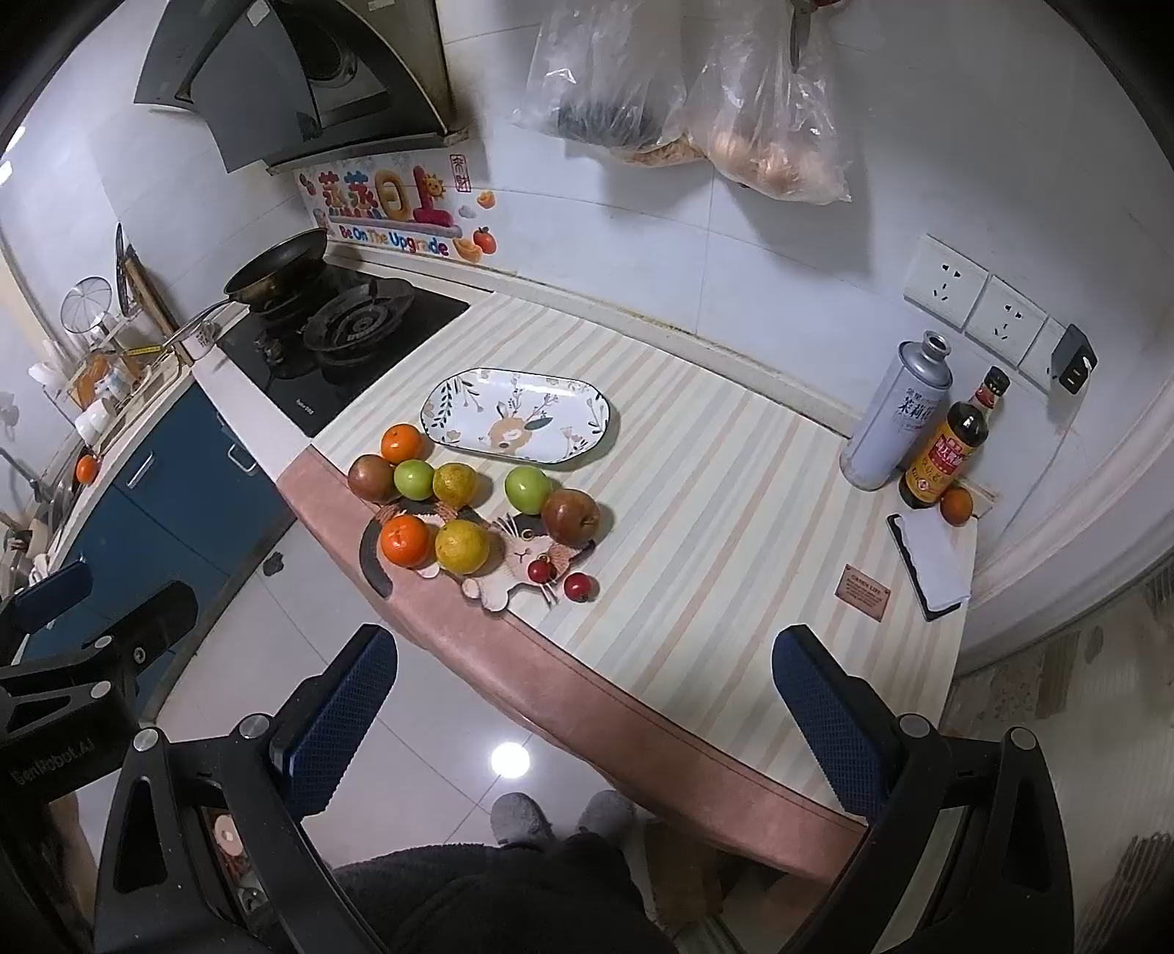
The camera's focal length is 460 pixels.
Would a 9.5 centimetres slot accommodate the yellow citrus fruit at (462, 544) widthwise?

Yes.

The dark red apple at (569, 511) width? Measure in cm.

About 6.5 centimetres.

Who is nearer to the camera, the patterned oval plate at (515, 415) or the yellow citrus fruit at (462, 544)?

The yellow citrus fruit.

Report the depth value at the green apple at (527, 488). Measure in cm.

About 53.0 centimetres.

